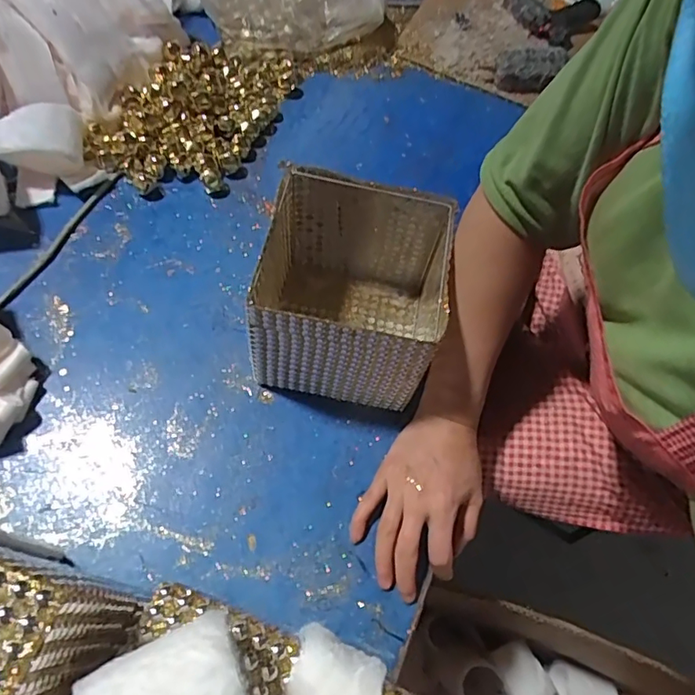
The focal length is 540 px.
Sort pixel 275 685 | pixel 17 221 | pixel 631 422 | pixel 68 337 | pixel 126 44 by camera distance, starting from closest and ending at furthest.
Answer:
pixel 275 685, pixel 631 422, pixel 68 337, pixel 17 221, pixel 126 44

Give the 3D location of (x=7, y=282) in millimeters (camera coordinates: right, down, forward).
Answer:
(-383, -74, 611)

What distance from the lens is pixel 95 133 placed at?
0.708m

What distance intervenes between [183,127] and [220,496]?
507 millimetres

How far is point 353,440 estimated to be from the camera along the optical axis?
537 millimetres

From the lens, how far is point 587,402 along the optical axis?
598 millimetres

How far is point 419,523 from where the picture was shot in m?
0.471

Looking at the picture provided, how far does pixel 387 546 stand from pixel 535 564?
0.978 meters

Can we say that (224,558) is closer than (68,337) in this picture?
Yes

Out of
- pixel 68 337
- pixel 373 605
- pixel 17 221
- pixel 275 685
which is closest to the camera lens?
pixel 275 685

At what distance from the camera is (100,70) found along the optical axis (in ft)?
2.410

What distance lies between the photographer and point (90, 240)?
2.097ft

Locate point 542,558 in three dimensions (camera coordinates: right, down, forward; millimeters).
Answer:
(463, 500, 1289)

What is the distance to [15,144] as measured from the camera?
0.638m

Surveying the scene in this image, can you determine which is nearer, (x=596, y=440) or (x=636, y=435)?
(x=636, y=435)

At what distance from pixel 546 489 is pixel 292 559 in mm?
283

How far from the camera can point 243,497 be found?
0.502 metres

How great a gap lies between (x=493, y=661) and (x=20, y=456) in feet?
2.225

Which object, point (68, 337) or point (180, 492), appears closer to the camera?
point (180, 492)

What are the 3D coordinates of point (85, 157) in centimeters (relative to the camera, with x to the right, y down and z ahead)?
(-33.8, -24.6, 70.0)

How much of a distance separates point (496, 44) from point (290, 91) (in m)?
0.427

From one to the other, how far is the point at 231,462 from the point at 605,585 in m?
1.098

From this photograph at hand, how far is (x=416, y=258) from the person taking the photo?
58.3 cm
